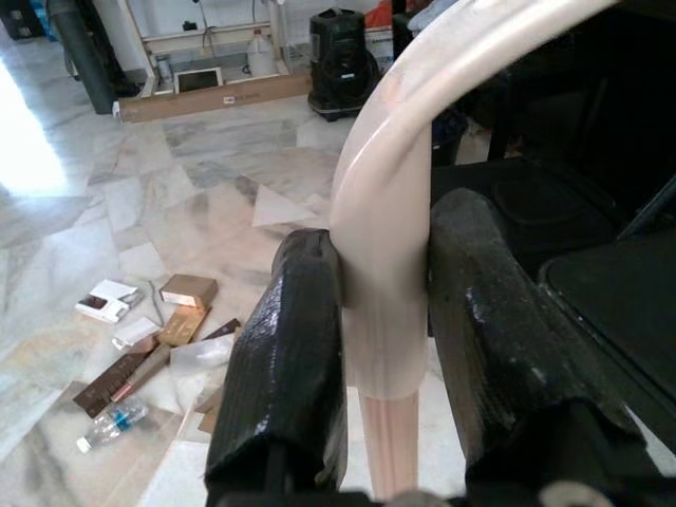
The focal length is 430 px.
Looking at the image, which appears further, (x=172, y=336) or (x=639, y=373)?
(x=172, y=336)

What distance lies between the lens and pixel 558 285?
0.561 m

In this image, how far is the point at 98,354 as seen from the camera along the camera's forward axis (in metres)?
1.047

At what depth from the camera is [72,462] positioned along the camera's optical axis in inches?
33.70

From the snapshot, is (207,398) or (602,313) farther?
(207,398)

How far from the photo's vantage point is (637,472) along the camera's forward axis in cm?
6.3

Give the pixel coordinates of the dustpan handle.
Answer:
(393, 170)

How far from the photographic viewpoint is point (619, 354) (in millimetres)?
487

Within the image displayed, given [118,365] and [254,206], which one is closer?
[118,365]

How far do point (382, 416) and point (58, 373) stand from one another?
1.147 m

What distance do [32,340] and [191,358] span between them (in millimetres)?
447

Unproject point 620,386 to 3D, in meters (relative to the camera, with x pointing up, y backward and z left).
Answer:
(-0.154, -0.485, -0.319)

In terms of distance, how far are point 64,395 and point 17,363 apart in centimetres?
18.9

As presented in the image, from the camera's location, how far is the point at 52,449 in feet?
2.877

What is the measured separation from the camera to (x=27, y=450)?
881 mm

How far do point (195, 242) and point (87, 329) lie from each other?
38.9 centimetres

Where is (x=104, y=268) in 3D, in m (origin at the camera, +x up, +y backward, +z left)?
(-0.058, -1.290, 0.705)

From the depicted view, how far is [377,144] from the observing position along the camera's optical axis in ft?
0.227
